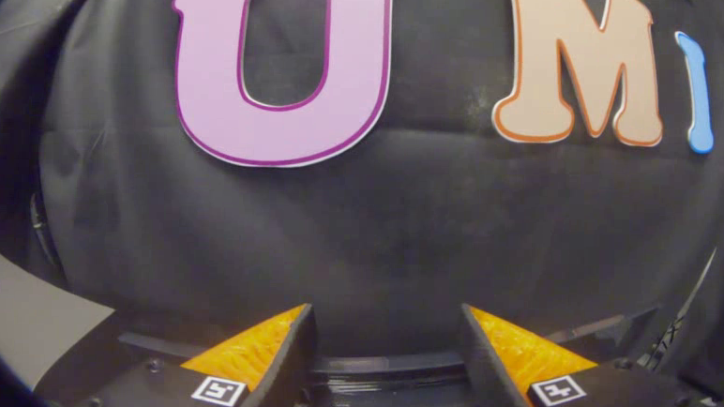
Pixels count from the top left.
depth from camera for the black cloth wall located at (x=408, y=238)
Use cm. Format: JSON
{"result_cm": 33.9}
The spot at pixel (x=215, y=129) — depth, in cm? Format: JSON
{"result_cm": 31.8}
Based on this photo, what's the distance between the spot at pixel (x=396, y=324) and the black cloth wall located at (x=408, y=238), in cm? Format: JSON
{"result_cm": 14.3}
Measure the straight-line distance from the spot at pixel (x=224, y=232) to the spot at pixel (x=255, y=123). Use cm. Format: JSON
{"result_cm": 16.0}
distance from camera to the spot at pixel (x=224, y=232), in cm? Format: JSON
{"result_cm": 36.1}
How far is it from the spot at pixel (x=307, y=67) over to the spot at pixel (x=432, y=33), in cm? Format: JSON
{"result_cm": 13.2}
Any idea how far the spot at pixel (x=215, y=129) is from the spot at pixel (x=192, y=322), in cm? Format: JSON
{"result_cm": 34.9}
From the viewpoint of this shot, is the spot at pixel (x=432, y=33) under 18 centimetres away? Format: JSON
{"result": false}
